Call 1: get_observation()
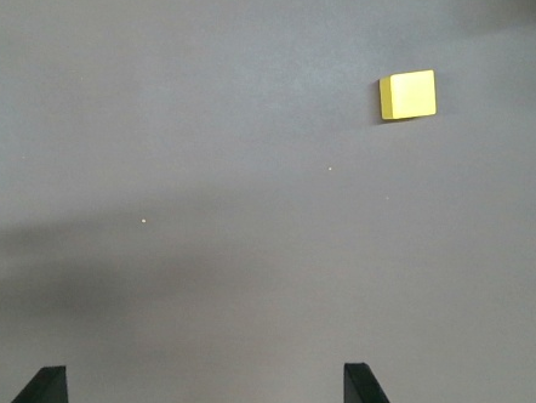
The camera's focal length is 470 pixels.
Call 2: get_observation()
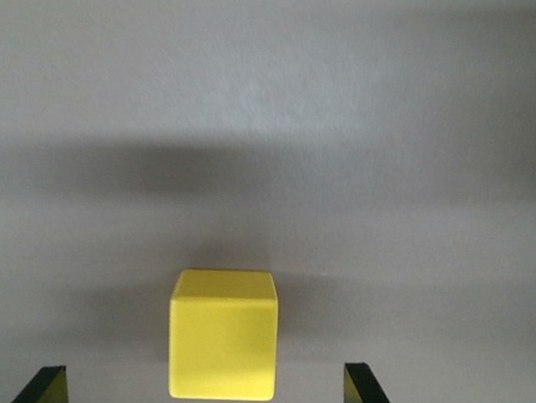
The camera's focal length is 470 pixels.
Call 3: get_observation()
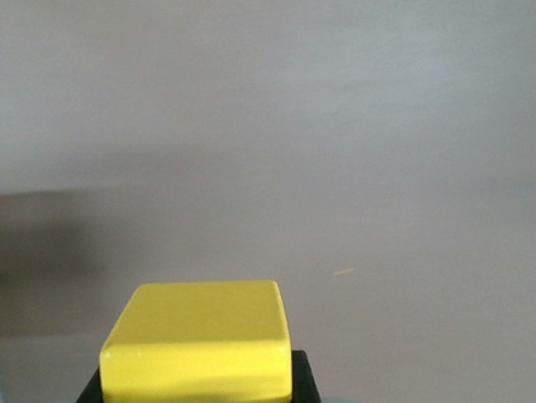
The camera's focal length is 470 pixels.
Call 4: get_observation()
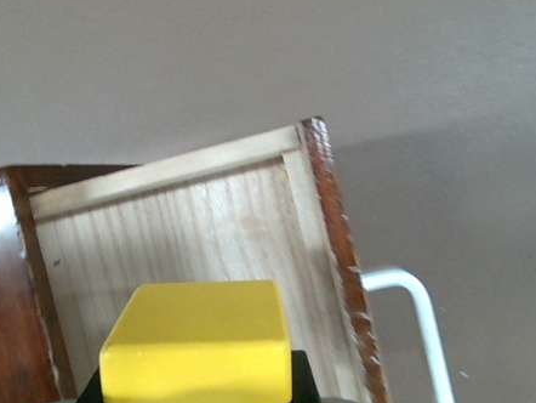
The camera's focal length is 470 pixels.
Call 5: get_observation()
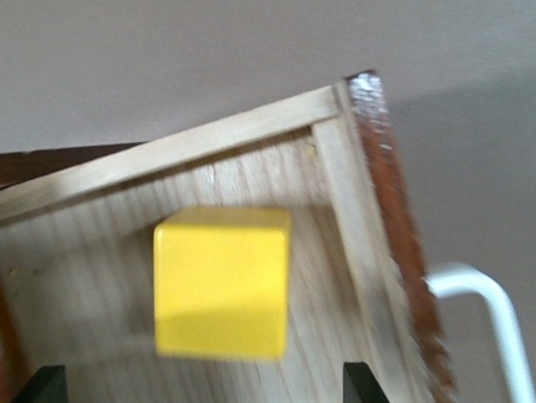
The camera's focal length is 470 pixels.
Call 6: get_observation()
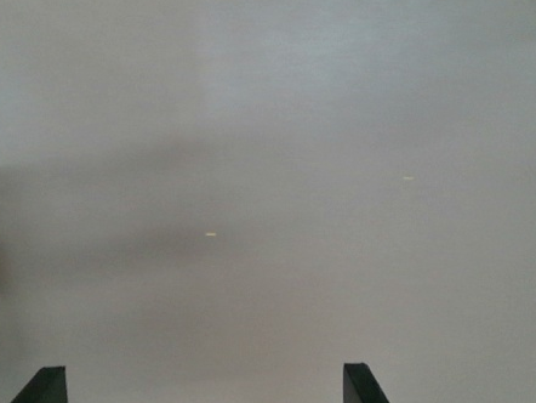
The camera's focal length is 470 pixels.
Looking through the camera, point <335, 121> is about 55 centimeters away.
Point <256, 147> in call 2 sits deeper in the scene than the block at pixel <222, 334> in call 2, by 4 centimeters.
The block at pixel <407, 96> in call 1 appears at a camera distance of 54 centimeters.
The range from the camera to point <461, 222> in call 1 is 62 centimeters.
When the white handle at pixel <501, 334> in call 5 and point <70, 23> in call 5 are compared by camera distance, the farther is point <70, 23> in call 5.
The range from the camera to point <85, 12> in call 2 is 24 centimeters.
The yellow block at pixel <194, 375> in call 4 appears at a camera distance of 12 centimeters.
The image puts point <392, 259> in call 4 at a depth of 38 centimeters.
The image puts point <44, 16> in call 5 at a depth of 33 centimeters.
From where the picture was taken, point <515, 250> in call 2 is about 27 centimeters away.
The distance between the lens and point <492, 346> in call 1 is 65 centimeters.
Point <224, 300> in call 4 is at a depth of 15 centimeters.
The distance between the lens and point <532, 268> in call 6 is 60 centimeters.
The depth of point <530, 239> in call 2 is 27 centimeters.
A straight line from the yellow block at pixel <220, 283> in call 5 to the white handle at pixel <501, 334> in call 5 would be 11 centimeters long.
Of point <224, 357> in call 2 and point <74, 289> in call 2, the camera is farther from point <74, 289> in call 2.
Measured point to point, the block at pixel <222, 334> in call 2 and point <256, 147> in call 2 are 10 centimeters apart.
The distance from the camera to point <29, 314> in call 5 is 20 centimeters.
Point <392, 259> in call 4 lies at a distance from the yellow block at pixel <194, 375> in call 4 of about 28 centimeters.
